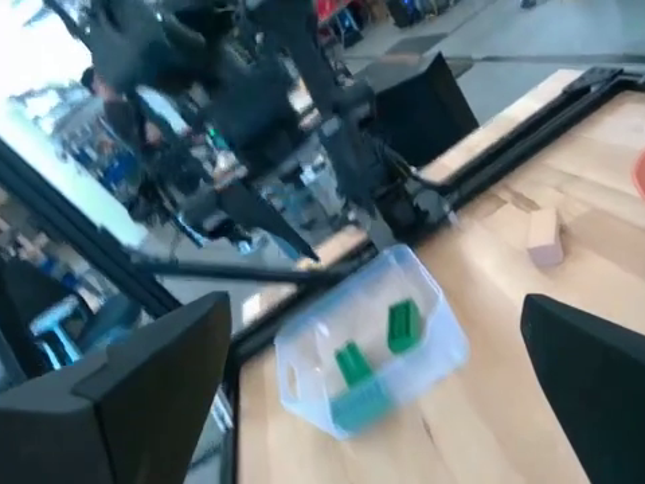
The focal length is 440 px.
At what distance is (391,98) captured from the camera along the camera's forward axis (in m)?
2.405

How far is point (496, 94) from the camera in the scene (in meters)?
2.809

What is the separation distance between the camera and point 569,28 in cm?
287.9

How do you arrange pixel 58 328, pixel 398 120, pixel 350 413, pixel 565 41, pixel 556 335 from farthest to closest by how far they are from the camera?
pixel 565 41 > pixel 398 120 > pixel 58 328 > pixel 350 413 > pixel 556 335

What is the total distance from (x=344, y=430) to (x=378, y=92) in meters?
2.258

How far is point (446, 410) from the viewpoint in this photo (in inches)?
15.48

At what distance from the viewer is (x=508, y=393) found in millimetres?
368

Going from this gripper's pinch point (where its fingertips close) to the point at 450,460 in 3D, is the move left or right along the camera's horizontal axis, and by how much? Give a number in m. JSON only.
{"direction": "right", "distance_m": 0.092}

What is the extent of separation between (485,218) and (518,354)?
224 millimetres

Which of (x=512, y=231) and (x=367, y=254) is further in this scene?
(x=367, y=254)

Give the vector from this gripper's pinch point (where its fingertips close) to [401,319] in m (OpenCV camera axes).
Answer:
(0.077, 0.072, 0.393)

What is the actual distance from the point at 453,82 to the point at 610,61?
0.844 meters

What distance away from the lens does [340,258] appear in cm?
69.3

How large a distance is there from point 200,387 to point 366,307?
19.31 inches

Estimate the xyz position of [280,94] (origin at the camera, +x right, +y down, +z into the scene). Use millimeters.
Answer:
(-34, -120, 354)

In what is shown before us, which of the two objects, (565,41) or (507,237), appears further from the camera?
(565,41)

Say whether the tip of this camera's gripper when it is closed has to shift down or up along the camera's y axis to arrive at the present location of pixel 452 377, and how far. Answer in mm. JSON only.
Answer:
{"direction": "down", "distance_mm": 114}

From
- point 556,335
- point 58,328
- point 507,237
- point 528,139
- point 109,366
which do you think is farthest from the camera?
point 58,328

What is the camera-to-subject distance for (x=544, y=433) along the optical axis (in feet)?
1.066

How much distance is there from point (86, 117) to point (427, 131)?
3907mm

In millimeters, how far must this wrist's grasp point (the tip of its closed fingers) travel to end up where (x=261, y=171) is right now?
280

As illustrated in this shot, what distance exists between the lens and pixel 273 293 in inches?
29.59

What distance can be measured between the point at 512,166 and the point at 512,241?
0.511 feet

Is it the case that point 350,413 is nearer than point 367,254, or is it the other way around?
point 350,413

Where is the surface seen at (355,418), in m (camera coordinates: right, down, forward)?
(0.033, 0.175, 0.428)

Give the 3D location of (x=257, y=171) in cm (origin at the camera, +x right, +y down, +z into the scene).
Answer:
(-5.5, -6.0, 36.9)

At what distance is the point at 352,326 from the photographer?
562 mm
